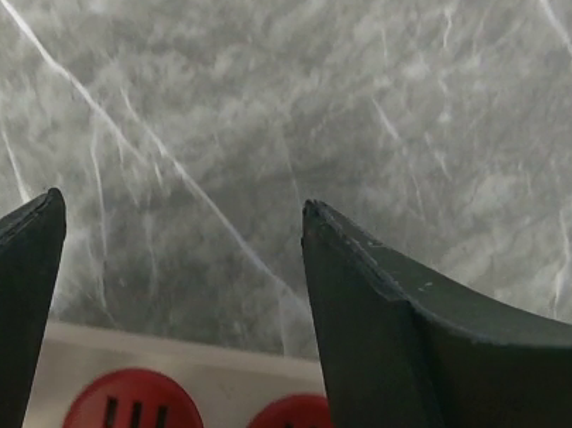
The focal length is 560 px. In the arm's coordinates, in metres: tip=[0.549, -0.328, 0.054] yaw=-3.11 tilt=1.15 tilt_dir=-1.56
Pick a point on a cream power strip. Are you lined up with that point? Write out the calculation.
Cream power strip: pixel (157, 397)
Going straight down, the gripper lands at: (183, 224)
Offset right in the image ≈ -0.006 m
Offset up in the image ≈ -0.048 m
Image right, in the arm's axes = (cos(yaw), sin(yaw)) = (cos(-3.11), sin(-3.11)) = (-1.000, -0.032)
Image up, in the arm's axes = (-sin(yaw), cos(yaw)) = (0.032, -1.000)
Move = offset right × image right + offset up × image up = -0.006 × (-1.000, -0.032) + (-0.048) × (0.032, -1.000) = (0.004, 0.048) m
Target = tip + move = (0.549, -0.328) + (0.004, 0.048) = (0.553, -0.280) m
Length of the move = √(0.004² + 0.048²) = 0.048 m
Lined up (within 0.02 m)? 0.048 ≥ 0.02, so no
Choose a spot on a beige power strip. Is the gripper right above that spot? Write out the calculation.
Beige power strip: pixel (229, 383)
Going straight down, the gripper lands at: (183, 224)
Offset right in the image ≈ 0.015 m
Offset up in the image ≈ -0.049 m
Image right, in the arm's axes = (cos(yaw), sin(yaw)) = (cos(-3.11), sin(-3.11)) = (-1.000, -0.032)
Image up, in the arm's axes = (-sin(yaw), cos(yaw)) = (0.032, -1.000)
Move = offset right × image right + offset up × image up = 0.015 × (-1.000, -0.032) + (-0.049) × (0.032, -1.000) = (-0.017, 0.049) m
Target = tip + move = (0.549, -0.328) + (-0.017, 0.049) = (0.532, -0.279) m
Length of the move = √((-0.017)² + 0.049²) = 0.052 m
Lined up (within 0.02 m)? 0.052 ≥ 0.02, so no
